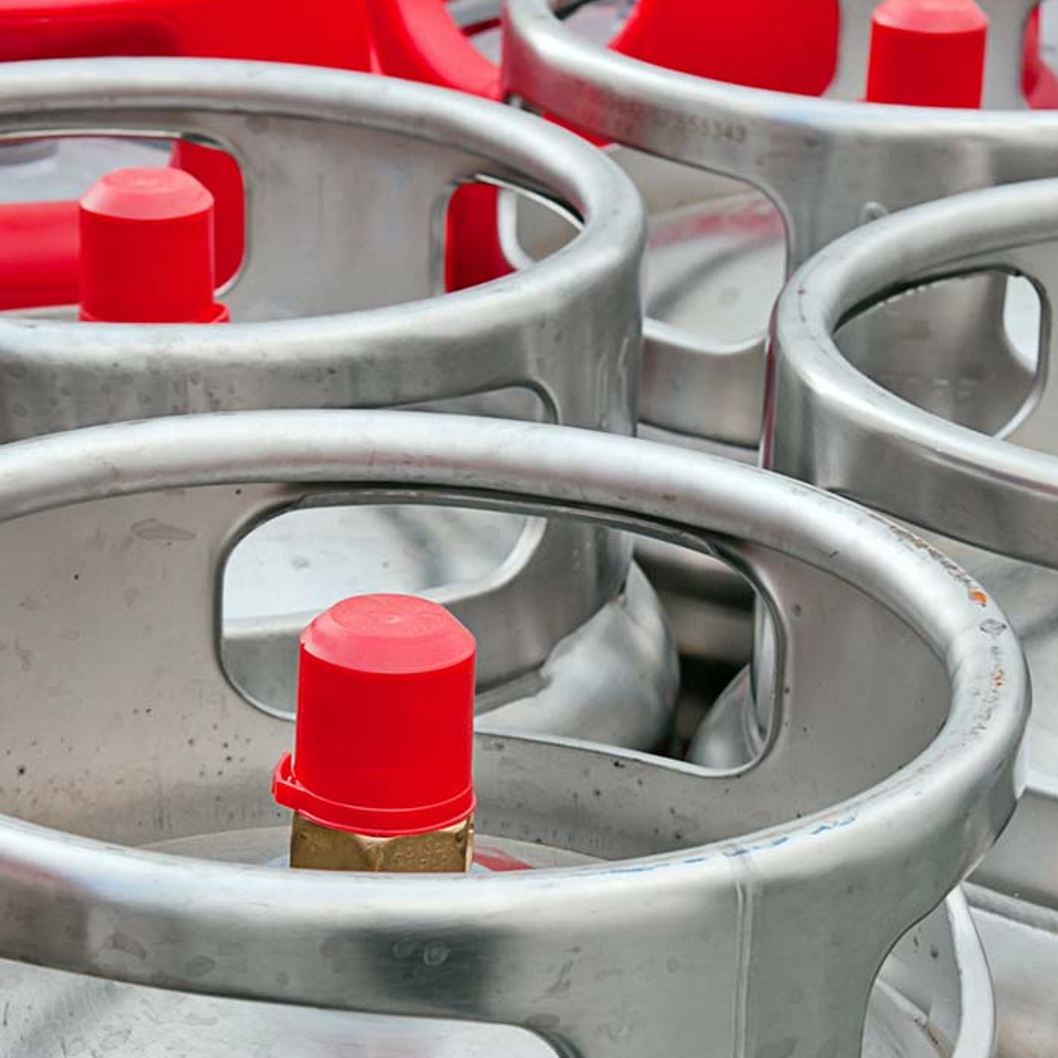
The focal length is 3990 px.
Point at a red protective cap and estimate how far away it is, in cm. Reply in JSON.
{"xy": [381, 719], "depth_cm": 72.6}
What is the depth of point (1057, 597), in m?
0.96
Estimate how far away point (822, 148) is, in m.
0.98
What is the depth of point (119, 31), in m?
1.10
